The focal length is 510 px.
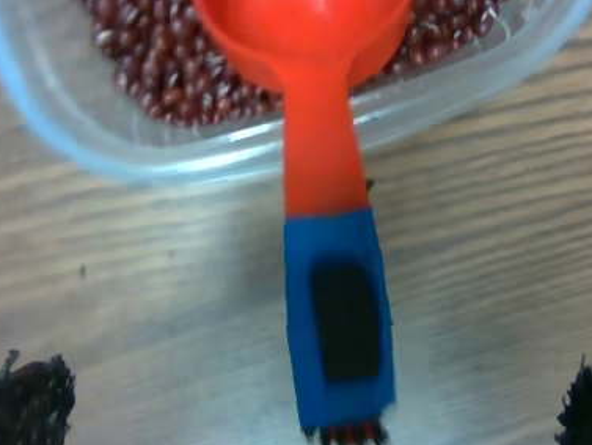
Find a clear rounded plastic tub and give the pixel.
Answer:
(564, 18)

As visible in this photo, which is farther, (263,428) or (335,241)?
(263,428)

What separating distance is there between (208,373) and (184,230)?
0.064 meters

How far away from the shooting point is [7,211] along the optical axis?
0.215m

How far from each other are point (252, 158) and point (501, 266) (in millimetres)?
130

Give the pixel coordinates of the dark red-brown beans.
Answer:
[124,32]

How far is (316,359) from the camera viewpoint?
0.112 metres

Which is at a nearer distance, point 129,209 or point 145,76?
point 145,76

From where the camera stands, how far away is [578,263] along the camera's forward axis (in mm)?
209

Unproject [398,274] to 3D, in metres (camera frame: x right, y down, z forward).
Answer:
(0.043, 0.022, 0.213)

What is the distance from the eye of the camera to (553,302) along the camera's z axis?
8.38 inches

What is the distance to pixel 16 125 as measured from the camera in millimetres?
208

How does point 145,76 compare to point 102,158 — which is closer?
point 102,158

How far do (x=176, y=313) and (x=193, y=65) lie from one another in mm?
105

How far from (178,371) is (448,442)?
0.124m

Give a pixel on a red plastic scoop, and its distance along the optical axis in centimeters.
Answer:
(303, 18), 16.5 centimeters

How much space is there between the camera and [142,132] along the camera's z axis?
0.161m

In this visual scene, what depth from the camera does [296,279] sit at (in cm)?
11.7

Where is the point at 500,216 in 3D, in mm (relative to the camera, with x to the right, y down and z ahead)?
(85, -3, 206)

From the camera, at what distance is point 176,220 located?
213 mm
